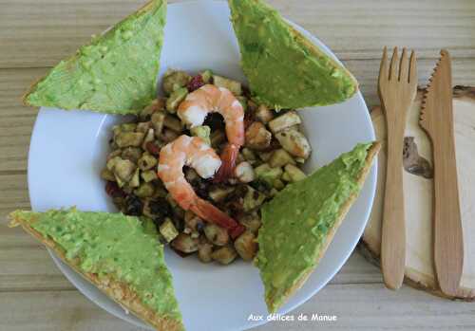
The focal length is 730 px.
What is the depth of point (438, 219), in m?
0.49
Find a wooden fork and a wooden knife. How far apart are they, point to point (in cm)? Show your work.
Wooden fork: at (395, 123), depth ≈ 50.5 cm
Wooden knife: at (444, 176), depth ≈ 50.0 cm
Difference across the image ≈ 4.9 cm
Depth difference = 50.5 - 50.0 = 0.5 cm
Distance = √(difference across the image² + depth difference²) = √(4.9² + 0.5²) = 4.9 cm
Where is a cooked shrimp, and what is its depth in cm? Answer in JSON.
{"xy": [182, 188], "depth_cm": 45.5}
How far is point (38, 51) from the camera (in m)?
0.55
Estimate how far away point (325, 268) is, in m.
0.44
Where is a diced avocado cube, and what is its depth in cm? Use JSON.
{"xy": [284, 121], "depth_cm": 47.1}
